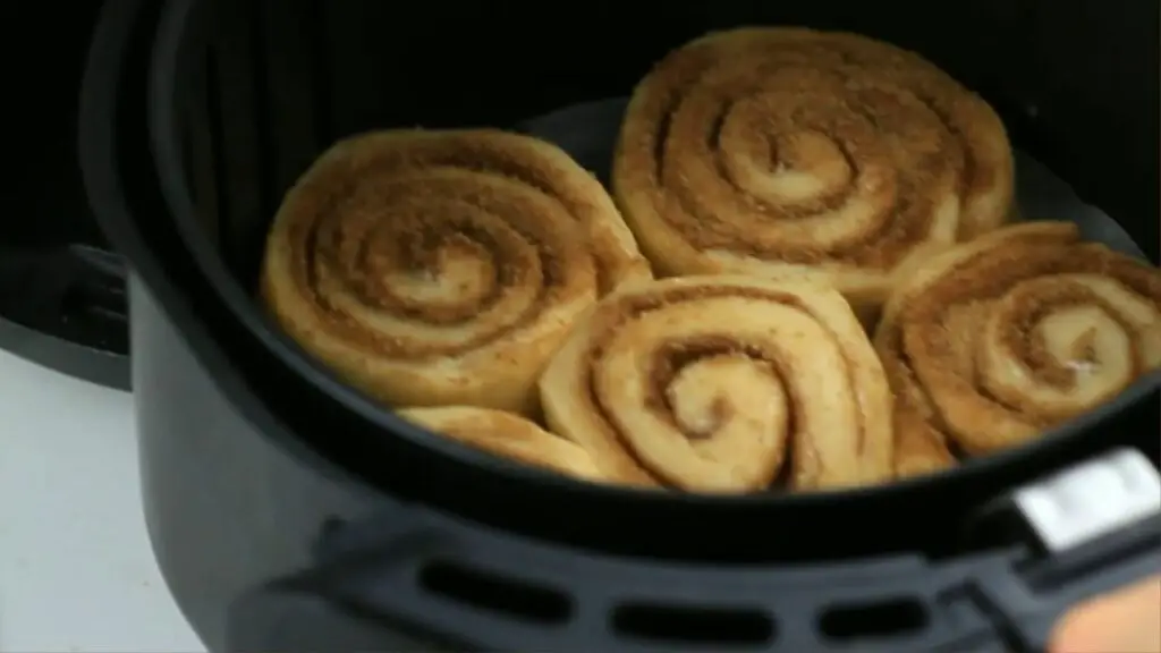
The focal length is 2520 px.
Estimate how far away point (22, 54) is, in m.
0.513
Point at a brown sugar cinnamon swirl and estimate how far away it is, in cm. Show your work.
Pixel: (807, 160)
Opposite edges: (616, 153), (1013, 168)
Size in the image = sqrt((1013 - 616)^2 + (168 - 153)^2) = 397 px
Actual size ≈ 8.2 cm
Distance from the camera = focal length * actual size / size in the image = 2520 * 8.2 / 397 = 52.1 cm
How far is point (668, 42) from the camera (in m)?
0.543
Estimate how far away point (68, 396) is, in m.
0.500
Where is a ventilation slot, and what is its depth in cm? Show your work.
Pixel: (694, 625)
Opposite edges: (613, 619), (774, 630)
Size in the image = sqrt((774 - 613)^2 + (630 - 619)^2) = 161 px
Actual size ≈ 2.4 cm
Distance from the camera = focal length * actual size / size in the image = 2520 * 2.4 / 161 = 37.6 cm
